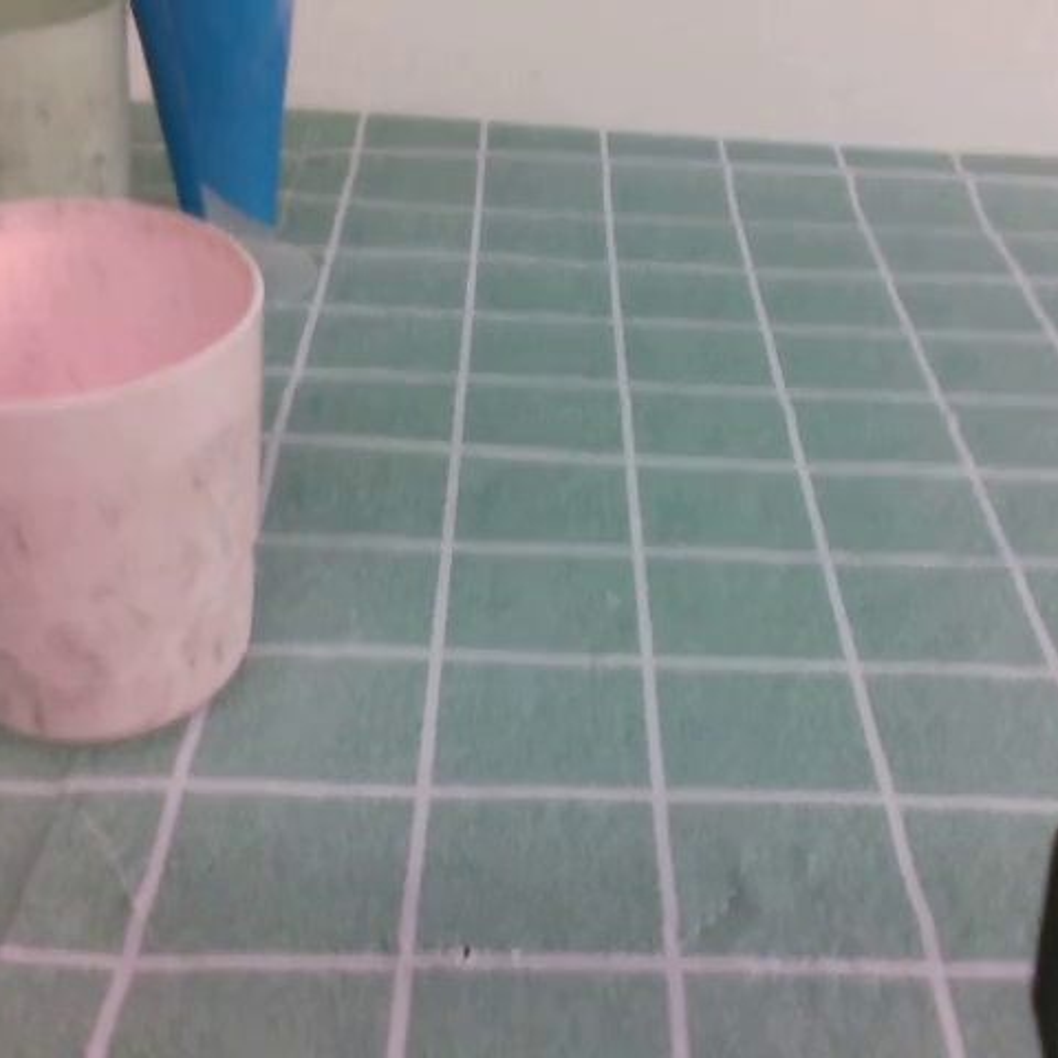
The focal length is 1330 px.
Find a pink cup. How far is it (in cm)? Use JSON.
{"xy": [84, 331], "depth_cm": 28.8}
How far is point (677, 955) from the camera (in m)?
0.249
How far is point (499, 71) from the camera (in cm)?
55.1
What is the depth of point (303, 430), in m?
0.376
